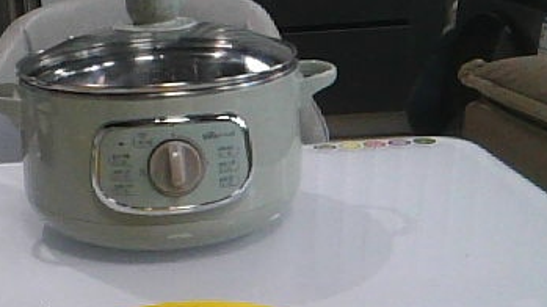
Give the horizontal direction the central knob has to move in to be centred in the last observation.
right
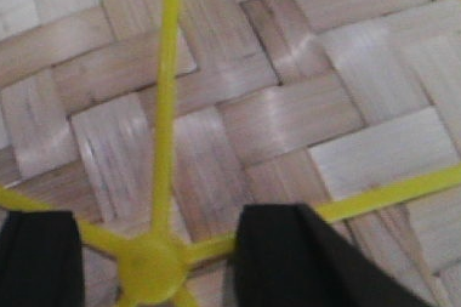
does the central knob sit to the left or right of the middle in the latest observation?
left
